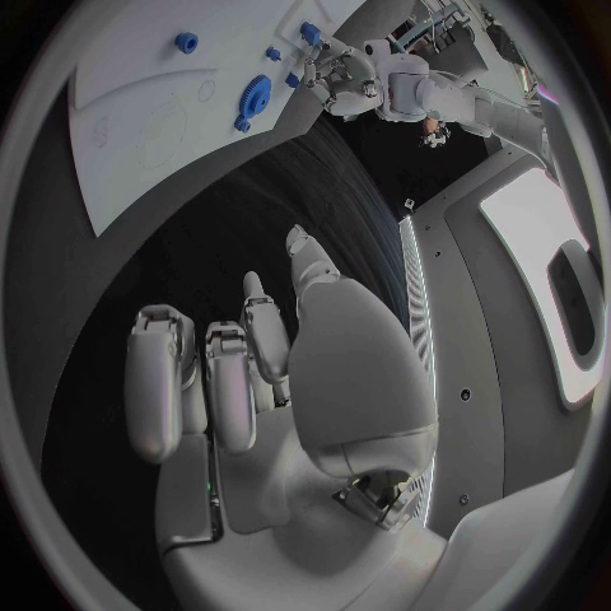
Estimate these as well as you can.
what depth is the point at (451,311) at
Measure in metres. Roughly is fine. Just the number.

1.2

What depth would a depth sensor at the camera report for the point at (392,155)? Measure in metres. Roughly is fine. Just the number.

2.1

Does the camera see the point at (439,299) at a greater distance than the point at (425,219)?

no

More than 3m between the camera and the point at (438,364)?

no

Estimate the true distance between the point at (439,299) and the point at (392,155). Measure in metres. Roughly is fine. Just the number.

2.0

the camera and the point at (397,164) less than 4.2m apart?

yes

